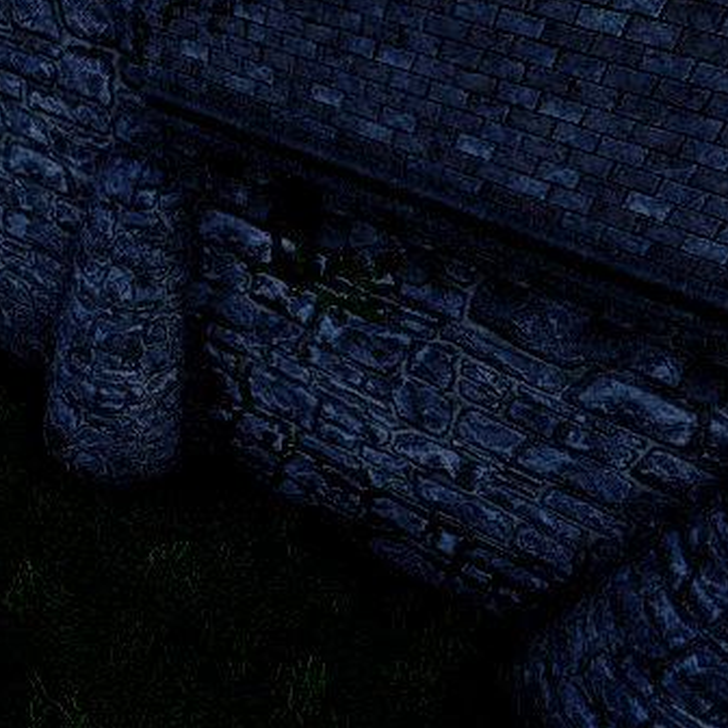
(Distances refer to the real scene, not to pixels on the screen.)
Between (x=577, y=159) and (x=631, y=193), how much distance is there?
530mm

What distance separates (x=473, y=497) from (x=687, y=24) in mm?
6321

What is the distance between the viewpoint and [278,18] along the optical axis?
634 cm

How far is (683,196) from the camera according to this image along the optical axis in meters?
6.20

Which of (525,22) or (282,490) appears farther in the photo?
(282,490)

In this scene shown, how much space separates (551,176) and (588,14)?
1.39 meters

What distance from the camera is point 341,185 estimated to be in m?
7.31

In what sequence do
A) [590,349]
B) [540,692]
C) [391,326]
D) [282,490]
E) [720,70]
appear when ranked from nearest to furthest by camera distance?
1. [720,70]
2. [590,349]
3. [391,326]
4. [540,692]
5. [282,490]

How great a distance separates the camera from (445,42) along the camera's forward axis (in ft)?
19.7

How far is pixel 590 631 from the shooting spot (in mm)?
9166

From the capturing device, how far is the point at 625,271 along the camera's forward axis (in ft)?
22.0

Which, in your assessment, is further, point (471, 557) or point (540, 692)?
point (471, 557)

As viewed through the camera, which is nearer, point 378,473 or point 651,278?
point 651,278

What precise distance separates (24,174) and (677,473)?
9.33m

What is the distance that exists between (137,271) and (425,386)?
4.03 metres

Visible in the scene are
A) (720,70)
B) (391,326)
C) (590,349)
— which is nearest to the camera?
(720,70)

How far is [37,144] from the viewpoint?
29.6 feet

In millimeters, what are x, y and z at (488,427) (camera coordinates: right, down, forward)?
(1440, 731, 9149)

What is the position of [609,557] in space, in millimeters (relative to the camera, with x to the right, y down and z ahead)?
(2910, 2321, 9686)

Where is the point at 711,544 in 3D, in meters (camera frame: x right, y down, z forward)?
(3.41, 1.76, 8.12)

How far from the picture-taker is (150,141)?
8326 millimetres

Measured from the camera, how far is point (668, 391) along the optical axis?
796 cm

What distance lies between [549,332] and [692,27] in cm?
340
